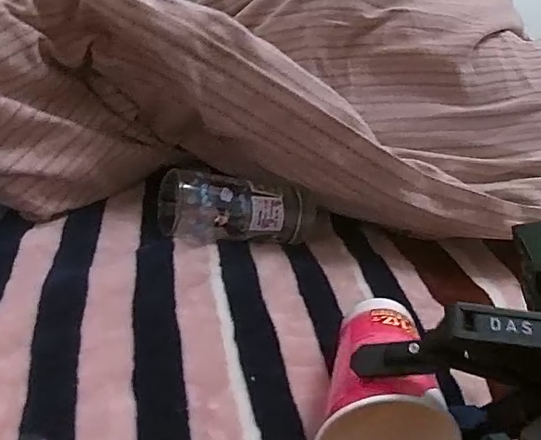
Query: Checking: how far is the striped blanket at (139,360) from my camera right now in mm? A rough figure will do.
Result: 297 mm
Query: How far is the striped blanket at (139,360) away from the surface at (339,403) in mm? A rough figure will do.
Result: 134 mm
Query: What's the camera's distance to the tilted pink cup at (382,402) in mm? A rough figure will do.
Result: 227 mm
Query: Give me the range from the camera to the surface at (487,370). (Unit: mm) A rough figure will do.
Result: 211 mm
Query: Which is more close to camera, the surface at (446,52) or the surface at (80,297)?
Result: the surface at (80,297)
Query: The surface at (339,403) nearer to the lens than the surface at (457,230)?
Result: yes
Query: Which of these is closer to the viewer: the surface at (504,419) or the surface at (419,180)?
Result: the surface at (504,419)
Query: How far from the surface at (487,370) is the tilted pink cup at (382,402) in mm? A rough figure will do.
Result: 55 mm
